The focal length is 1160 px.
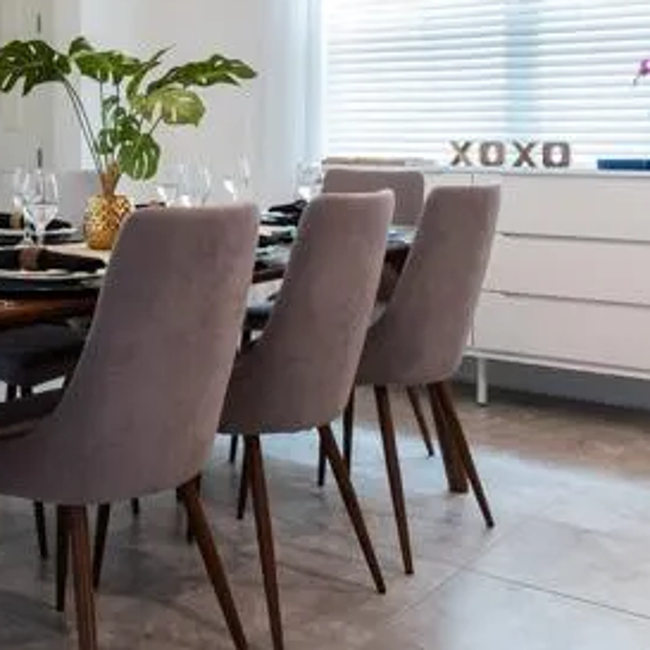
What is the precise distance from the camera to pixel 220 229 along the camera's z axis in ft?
5.89

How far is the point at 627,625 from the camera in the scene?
250 cm

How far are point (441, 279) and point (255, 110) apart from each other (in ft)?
8.69

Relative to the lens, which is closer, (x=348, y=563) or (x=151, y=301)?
(x=151, y=301)

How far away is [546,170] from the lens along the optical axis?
4293 mm

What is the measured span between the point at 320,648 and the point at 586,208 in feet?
7.75

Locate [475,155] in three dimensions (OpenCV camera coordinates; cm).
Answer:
(60, -69, 488)

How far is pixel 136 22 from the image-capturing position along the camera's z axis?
17.8 ft

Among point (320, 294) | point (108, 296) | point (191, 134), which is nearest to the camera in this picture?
point (108, 296)

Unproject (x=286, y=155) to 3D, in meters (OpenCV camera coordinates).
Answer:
(-0.17, -0.75, 5.18)

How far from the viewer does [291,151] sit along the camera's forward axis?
203 inches

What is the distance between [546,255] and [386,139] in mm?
1099

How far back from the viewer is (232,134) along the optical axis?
17.7 feet

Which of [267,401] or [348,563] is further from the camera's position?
[348,563]

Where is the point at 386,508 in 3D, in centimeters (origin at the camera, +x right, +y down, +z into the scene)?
(17, 51, 323)

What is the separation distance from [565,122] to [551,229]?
2.12ft

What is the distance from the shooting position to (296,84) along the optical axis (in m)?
5.11

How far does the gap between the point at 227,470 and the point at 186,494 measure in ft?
4.84

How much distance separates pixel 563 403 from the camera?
470cm

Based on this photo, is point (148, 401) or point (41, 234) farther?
point (41, 234)

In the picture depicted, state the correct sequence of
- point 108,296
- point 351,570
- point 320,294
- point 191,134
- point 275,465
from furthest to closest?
point 191,134 → point 275,465 → point 351,570 → point 320,294 → point 108,296

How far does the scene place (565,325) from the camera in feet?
14.2

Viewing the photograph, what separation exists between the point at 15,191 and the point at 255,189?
9.01 feet
